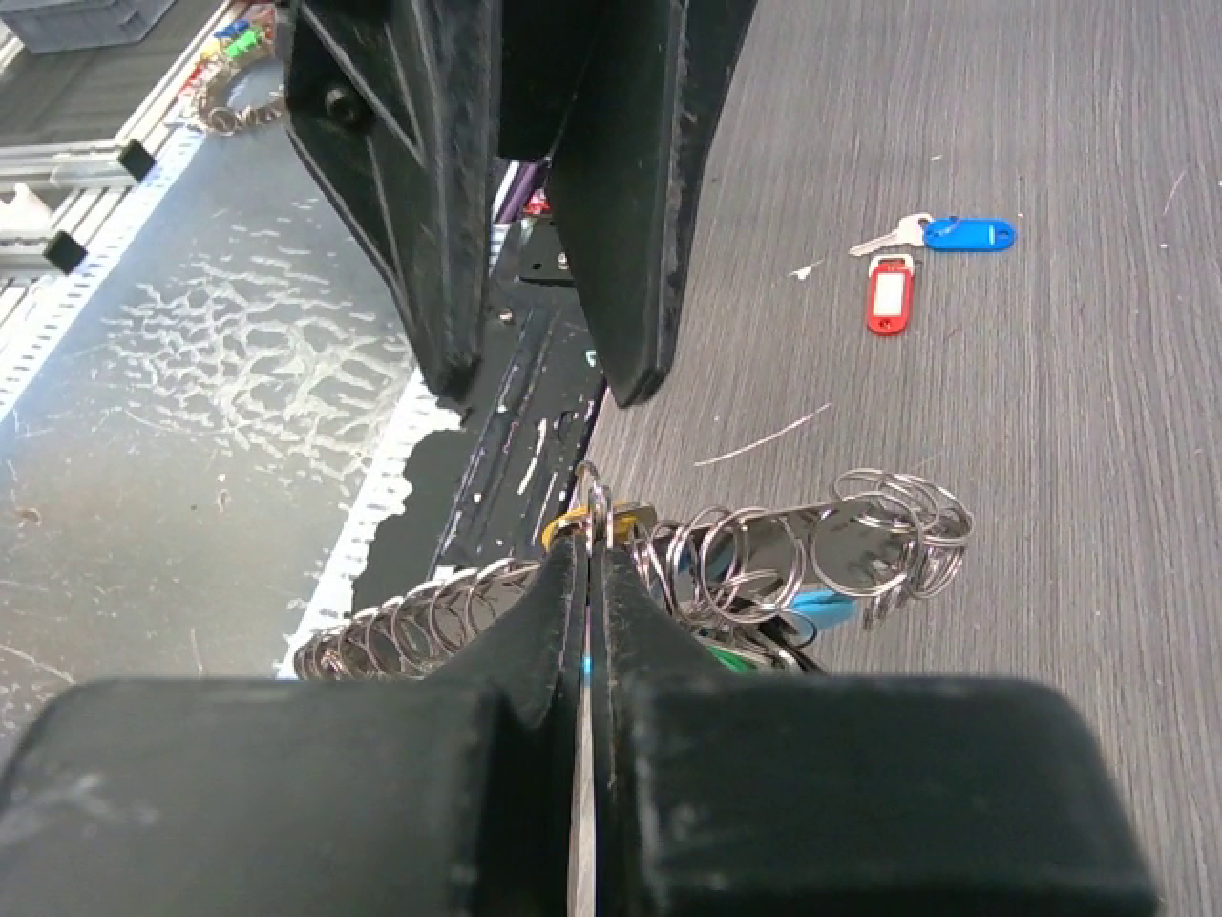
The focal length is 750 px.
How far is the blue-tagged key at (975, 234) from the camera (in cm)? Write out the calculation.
Real size ~ 5.0 cm
Opposite edges: (925, 234), (1016, 234)
Size in the image = 1016 - 925 = 91 px
Depth = focal length * real size / size in the image = 750 * 5.0 / 91 = 41.2 cm
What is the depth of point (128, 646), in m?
0.429
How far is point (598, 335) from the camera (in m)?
0.150
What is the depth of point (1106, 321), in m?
0.387
